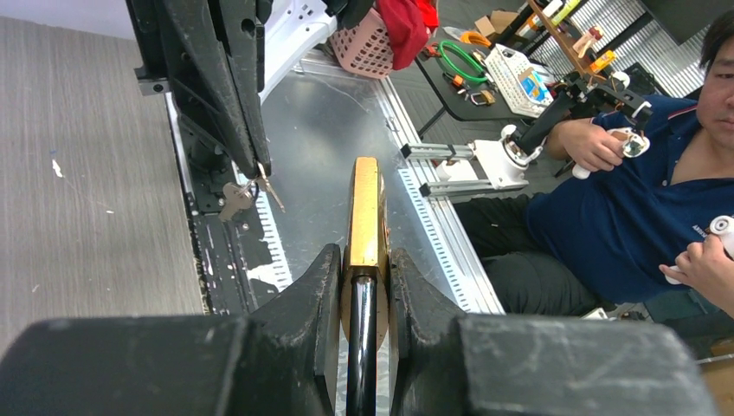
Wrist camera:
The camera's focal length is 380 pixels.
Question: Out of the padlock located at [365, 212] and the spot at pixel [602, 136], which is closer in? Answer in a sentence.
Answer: The padlock located at [365, 212] is closest.

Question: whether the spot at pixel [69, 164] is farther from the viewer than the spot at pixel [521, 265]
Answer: no

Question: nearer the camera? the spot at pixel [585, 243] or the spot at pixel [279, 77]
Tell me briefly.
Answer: The spot at pixel [279, 77], it seems.

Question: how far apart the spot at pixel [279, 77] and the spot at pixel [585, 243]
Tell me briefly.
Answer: ~29.9 inches

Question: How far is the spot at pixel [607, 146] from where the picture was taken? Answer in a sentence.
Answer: I'd estimate 29.8 inches.

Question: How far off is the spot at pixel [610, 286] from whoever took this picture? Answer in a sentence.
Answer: The camera is 34.3 inches from the spot at pixel [610, 286].

